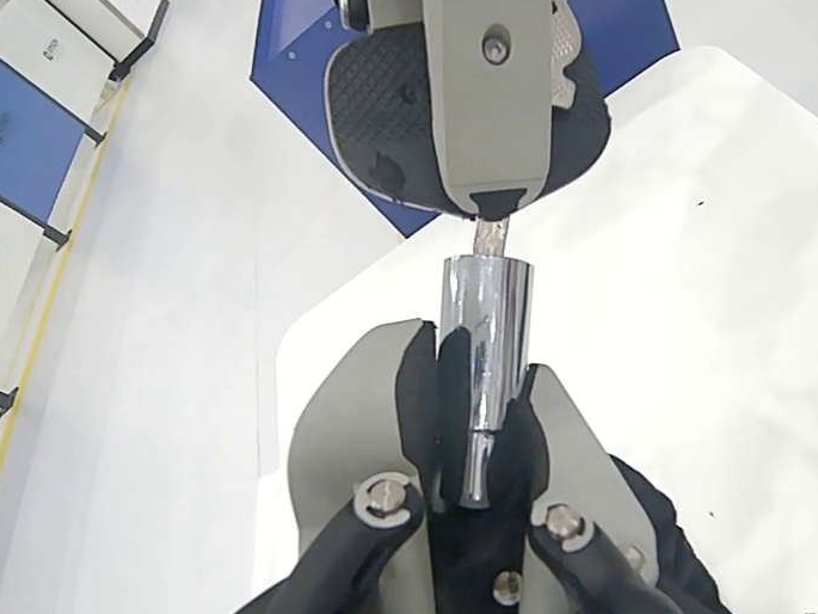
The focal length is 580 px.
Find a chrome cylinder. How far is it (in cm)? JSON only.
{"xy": [487, 290], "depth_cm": 11.5}
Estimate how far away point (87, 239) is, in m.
3.623
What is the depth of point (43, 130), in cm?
413.6
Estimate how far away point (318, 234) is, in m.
2.046
